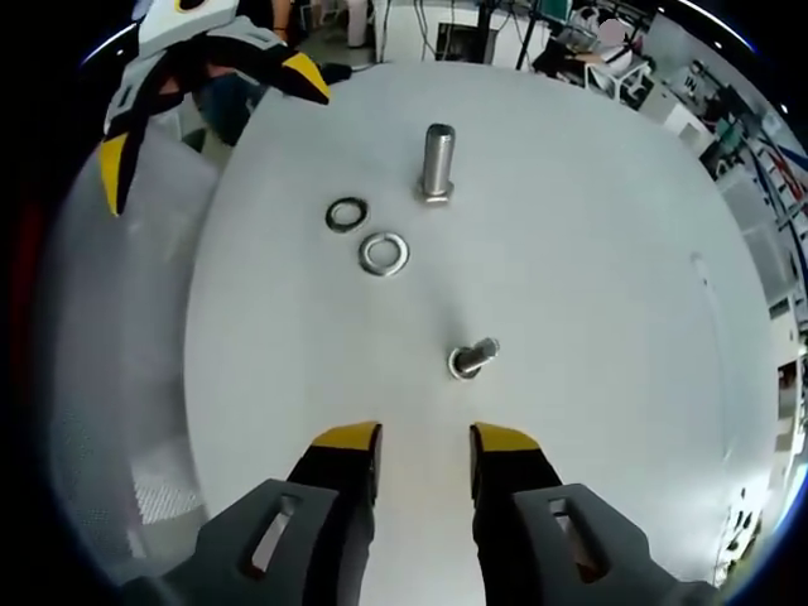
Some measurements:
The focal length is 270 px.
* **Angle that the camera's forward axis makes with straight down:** 20°
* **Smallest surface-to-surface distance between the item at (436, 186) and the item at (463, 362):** 11 cm
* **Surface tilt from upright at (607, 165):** 90°
